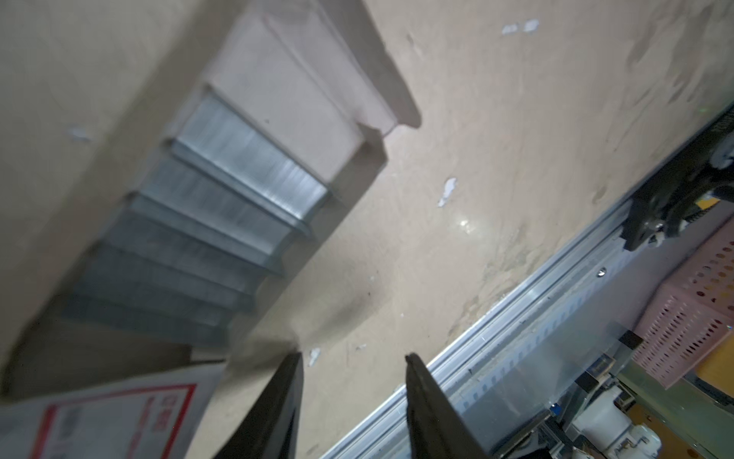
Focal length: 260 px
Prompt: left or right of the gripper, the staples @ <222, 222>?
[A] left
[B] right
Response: A

